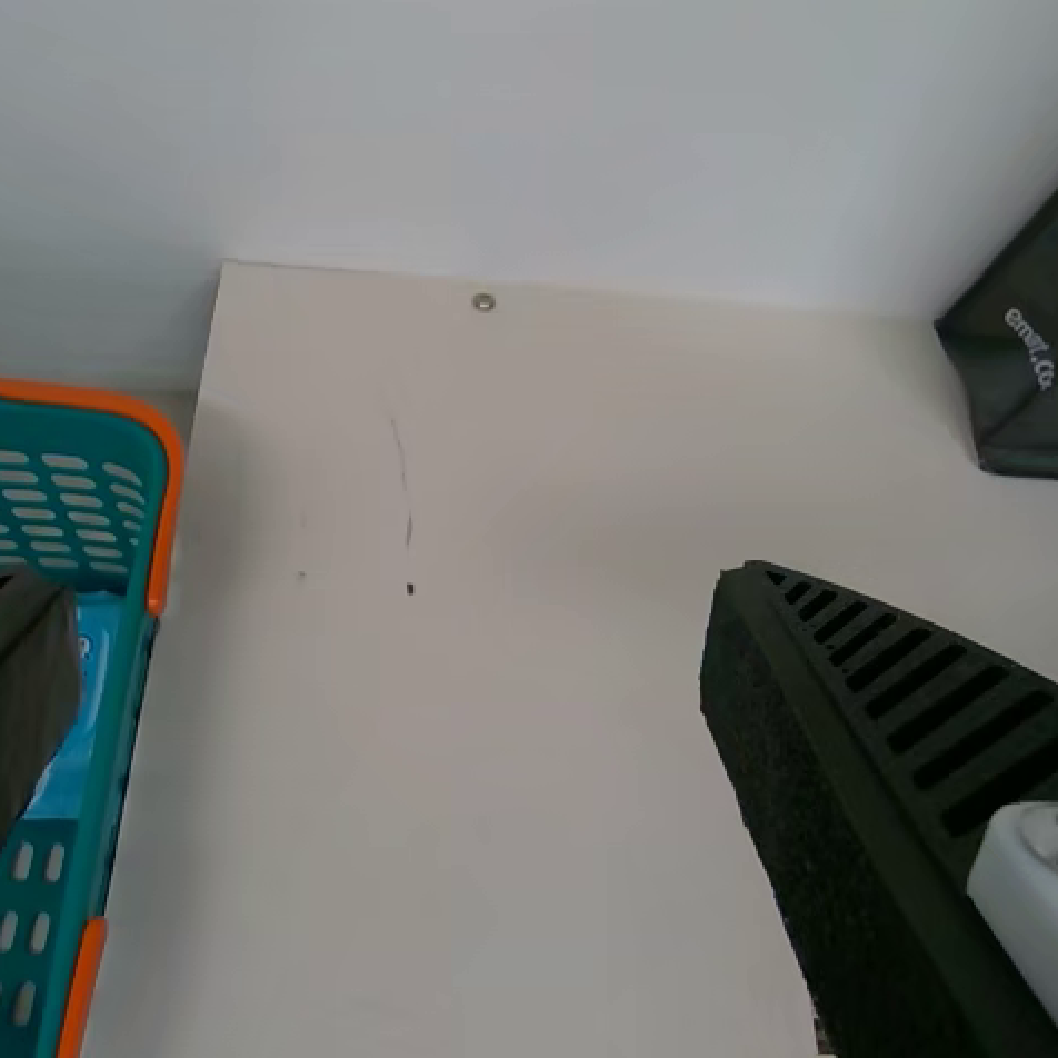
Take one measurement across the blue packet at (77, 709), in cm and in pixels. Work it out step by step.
Physical size ≈ 13.3 cm
Opposite edges: (51, 816), (106, 594)
Apparent size = √((106 − 51)² + (816 − 594)²) = 229 px
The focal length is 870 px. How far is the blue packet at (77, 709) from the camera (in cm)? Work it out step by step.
Distance from the camera = focal length × physical size ÷ apparent size = 870 × 13.3 ÷ 229 = 50.5 cm
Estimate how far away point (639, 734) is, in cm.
43.3
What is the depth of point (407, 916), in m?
0.382
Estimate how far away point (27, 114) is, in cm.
46.8
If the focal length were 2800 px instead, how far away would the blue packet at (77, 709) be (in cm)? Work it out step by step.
Distance from the camera = focal length × physical size ÷ apparent size = 2800 × 13.3 ÷ 229 = 162.6 cm
